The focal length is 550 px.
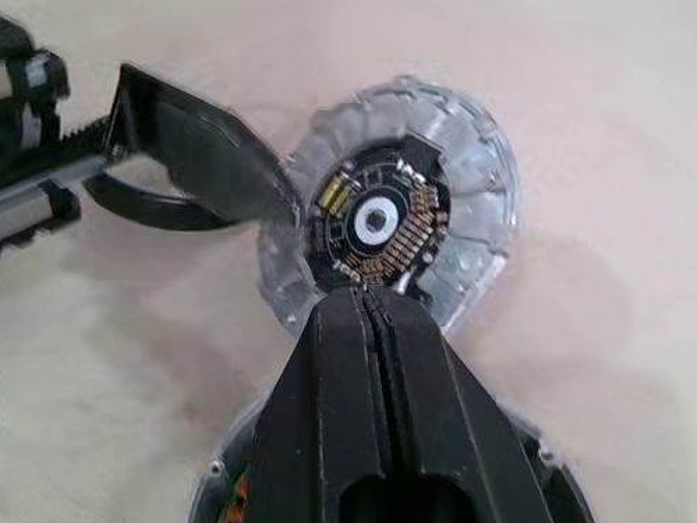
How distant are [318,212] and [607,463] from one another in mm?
113

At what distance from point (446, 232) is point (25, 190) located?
0.393 ft

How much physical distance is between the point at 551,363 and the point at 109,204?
0.546ft

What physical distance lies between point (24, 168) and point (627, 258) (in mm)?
209

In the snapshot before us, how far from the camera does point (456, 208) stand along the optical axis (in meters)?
0.155

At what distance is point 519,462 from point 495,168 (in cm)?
10.2

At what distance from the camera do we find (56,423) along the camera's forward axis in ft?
0.553

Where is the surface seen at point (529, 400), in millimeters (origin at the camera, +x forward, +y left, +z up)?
(173, -56, -43)

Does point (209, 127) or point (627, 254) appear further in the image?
point (627, 254)

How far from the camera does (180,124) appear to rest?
151 mm

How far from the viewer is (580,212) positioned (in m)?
0.229

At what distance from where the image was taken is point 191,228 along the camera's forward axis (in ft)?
0.677

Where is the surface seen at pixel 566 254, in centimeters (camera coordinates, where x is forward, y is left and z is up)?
(21.4, -8.2, 0.3)

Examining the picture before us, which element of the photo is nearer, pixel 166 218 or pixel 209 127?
pixel 209 127

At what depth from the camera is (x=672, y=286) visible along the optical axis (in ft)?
0.664

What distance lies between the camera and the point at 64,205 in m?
0.160

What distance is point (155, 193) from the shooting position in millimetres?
220

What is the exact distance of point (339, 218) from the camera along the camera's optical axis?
6.99 inches

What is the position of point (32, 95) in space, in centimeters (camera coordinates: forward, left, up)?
(14.9, 9.0, 4.7)

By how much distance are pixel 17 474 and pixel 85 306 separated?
64 millimetres
